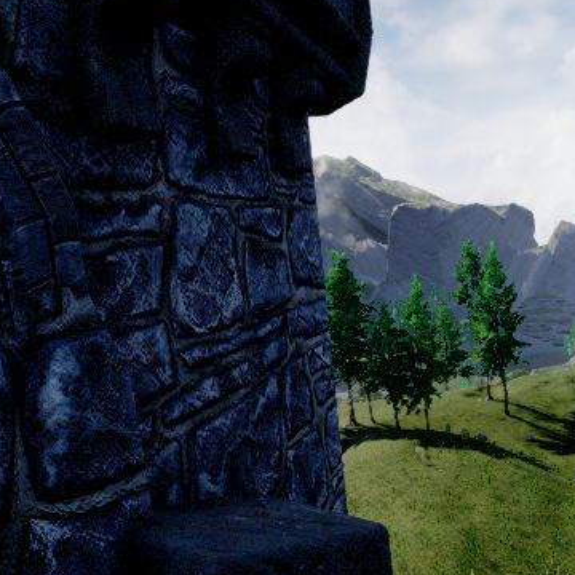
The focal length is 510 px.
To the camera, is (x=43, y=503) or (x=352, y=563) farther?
(x=352, y=563)

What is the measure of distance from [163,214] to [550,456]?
3621 cm

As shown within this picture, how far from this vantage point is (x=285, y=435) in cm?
404

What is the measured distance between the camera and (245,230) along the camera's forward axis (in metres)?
3.63

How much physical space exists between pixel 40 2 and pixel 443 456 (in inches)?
1198

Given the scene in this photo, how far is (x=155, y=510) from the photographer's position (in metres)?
2.69

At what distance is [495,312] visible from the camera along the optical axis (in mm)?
37109

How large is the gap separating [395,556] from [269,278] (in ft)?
67.2

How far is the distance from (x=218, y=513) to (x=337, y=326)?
37.6 m

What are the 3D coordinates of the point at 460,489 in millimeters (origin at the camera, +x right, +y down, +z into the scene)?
(8561, 9739, 25090)

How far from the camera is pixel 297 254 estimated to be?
14.5 ft

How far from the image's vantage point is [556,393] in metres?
41.7

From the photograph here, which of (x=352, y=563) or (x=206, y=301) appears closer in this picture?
(x=352, y=563)

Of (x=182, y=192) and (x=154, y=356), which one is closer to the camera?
(x=154, y=356)

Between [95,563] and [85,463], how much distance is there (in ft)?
1.22

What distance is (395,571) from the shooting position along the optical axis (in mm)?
20071

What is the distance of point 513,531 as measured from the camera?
21.5 m

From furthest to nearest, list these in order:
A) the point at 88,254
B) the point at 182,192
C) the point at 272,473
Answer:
the point at 272,473
the point at 182,192
the point at 88,254

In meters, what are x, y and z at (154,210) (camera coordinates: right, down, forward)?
(-0.68, -0.42, 2.77)

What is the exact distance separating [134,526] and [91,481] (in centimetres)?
32

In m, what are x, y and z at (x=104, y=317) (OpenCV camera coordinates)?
(-0.80, 0.12, 2.45)

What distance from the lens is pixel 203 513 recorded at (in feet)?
8.94

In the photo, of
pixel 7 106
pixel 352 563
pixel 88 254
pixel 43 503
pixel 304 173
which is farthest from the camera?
pixel 304 173
